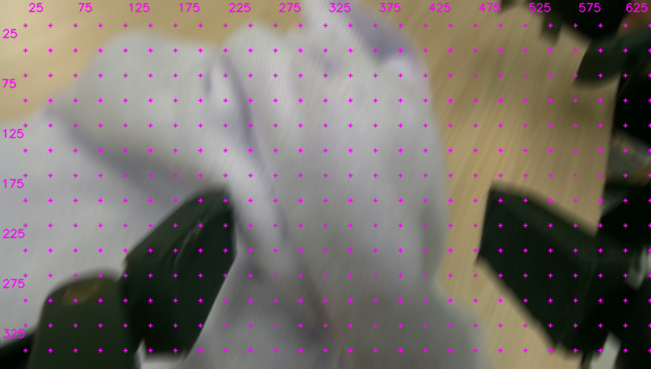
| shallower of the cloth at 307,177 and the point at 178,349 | the point at 178,349 |
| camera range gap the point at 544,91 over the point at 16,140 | 14.1cm |
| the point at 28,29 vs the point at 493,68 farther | the point at 493,68 |
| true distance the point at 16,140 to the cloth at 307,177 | 15.5cm |
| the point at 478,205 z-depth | 22.5cm |
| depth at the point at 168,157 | 13.5cm |
